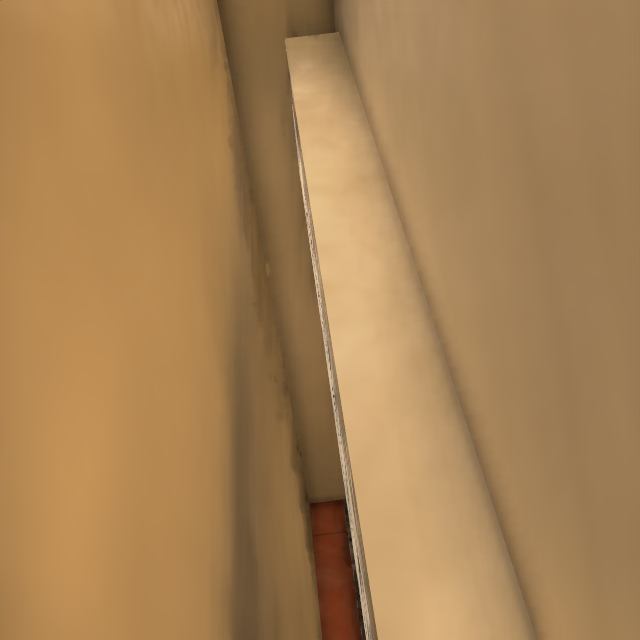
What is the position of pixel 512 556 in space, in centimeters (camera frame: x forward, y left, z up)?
(28.7, -9.3, -11.4)

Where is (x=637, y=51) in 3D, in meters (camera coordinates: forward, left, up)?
(0.138, -0.074, 0.062)

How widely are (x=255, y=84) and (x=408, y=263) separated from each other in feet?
1.717

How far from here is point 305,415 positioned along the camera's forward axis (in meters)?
1.442

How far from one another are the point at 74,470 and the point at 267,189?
85.6 centimetres

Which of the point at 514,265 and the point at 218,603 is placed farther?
the point at 218,603

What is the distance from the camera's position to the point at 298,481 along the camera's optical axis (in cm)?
130.7

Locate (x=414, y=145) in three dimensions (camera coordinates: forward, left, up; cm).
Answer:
(39.2, -6.2, 11.5)

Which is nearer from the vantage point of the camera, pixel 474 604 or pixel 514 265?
pixel 514 265

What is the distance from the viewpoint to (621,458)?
0.169 metres

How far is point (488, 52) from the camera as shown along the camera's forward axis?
0.769 feet

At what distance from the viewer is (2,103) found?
14.3 centimetres

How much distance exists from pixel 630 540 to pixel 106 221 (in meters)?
0.195

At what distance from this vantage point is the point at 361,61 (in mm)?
590

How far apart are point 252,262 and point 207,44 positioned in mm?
293

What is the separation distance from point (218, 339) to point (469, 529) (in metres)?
0.218

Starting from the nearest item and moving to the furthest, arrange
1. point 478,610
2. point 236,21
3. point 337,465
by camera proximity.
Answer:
1. point 478,610
2. point 236,21
3. point 337,465

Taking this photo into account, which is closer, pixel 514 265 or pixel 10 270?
pixel 10 270

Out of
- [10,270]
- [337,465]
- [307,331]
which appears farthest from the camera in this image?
[337,465]

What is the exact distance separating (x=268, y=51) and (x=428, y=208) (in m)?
0.552

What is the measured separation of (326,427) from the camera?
4.882 ft

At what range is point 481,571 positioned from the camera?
0.287 m

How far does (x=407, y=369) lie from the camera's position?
0.376 metres
